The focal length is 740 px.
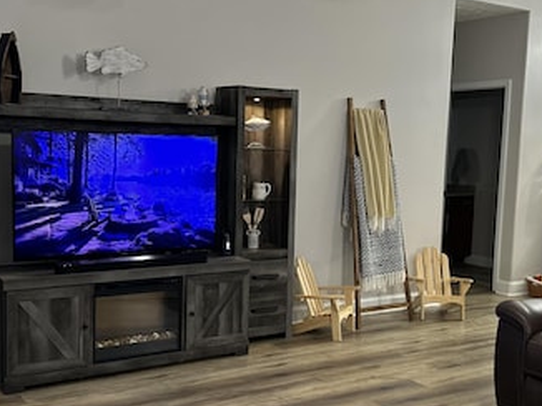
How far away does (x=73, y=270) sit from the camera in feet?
14.1

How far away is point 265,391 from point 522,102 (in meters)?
4.30

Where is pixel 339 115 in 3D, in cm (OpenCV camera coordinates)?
(55, -70, 597)

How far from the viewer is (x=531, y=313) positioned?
12.7 feet

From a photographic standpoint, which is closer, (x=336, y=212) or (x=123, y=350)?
(x=123, y=350)

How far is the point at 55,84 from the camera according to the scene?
4651 millimetres

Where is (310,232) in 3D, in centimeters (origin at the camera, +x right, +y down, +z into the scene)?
(31, 23, 591)

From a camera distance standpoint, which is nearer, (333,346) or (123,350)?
(123,350)

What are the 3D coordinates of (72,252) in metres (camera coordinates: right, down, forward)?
(-1.21, 0.30, 4.51)

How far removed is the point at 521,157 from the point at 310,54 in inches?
104

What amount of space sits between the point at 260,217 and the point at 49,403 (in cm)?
207

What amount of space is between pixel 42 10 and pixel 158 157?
3.69 feet

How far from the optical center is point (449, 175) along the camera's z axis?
29.7ft

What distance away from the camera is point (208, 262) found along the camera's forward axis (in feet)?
15.9

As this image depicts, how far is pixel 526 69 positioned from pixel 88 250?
15.2 ft

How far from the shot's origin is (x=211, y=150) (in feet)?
16.4

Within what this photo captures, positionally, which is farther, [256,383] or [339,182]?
[339,182]

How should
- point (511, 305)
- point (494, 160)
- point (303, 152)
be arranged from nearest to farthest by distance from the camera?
point (511, 305) → point (303, 152) → point (494, 160)

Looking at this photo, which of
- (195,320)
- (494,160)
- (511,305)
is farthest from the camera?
(494,160)

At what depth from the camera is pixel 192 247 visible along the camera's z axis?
4985mm

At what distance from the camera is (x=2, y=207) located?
4.56 meters

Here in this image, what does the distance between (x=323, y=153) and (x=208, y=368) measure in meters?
2.08

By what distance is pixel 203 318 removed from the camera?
187 inches
